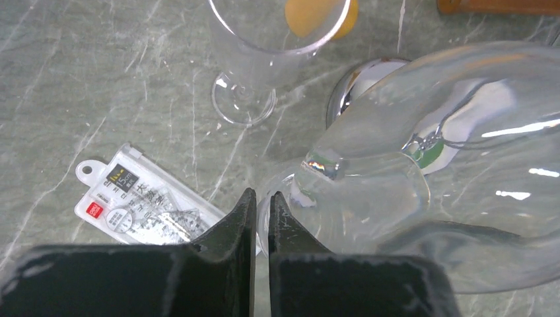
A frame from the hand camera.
**Question:** Which is the closer of the two, the point at [471, 18] or the point at [234, 161]? Answer in a sentence.
**Answer:** In this photo, of the point at [471, 18] and the point at [234, 161], the one closer to the camera is the point at [234, 161].

**Question:** At what distance from the camera does the point at [220, 195] appear? Tell me briefly.
**Answer:** The scene depth at the point at [220, 195] is 30.1 cm.

**Question:** I'm wondering how far the point at [144, 22] is from the point at [471, 18]. Answer in a sentence.
**Answer:** The Euclidean distance from the point at [471, 18] to the point at [144, 22] measures 38.4 cm.

**Question:** If I'm looking through this camera, how far away is the point at [179, 24]? Answer in a sentence.
**Answer:** Seen from the camera, the point at [179, 24] lies at a depth of 29.0 cm.

**Question:** Estimate depth: the point at [203, 194]. Answer in a sentence.
**Answer:** Relative to the camera, the point at [203, 194] sits at a depth of 29.8 cm.

